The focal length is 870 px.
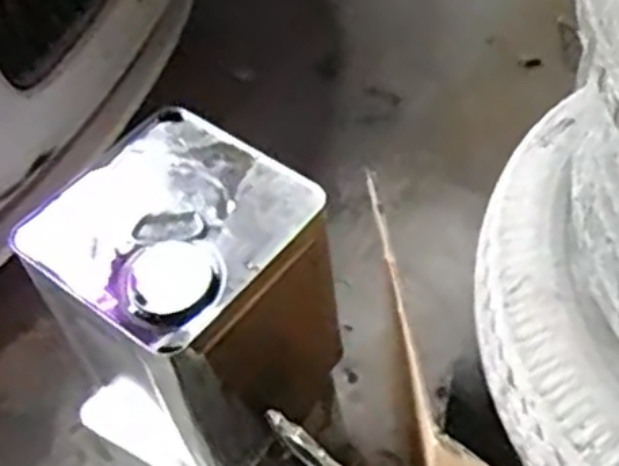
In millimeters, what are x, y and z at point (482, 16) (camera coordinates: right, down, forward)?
(379, -472, 1875)

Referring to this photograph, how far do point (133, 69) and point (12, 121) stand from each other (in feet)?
1.47

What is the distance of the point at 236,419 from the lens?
1.05 meters

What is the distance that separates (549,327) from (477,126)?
3.611 feet

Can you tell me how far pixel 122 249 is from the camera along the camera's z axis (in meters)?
0.93

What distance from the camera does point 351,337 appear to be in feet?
5.05

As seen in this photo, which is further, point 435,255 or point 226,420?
point 435,255

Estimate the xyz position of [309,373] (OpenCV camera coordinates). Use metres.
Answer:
(0.000, 0.174, 1.088)

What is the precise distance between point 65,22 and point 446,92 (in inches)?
33.25

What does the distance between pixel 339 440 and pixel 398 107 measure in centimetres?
75.4

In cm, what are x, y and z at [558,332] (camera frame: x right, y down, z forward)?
(21.2, 8.5, 73.3)

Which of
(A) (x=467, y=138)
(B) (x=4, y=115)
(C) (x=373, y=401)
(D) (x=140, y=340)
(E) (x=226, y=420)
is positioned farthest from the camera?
(A) (x=467, y=138)

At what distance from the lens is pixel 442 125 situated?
1.80 metres

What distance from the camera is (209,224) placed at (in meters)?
0.88

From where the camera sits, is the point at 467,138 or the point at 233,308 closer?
the point at 233,308

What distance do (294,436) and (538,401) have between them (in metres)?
0.25

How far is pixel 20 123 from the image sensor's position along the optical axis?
1282mm

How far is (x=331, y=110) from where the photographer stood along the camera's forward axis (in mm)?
1868

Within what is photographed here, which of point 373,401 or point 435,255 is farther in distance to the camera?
point 435,255

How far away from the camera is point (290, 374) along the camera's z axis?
1066 mm

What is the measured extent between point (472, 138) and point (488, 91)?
0.381 ft

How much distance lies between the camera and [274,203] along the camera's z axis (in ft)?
2.92

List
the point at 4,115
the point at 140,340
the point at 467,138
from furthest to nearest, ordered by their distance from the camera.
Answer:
1. the point at 467,138
2. the point at 4,115
3. the point at 140,340
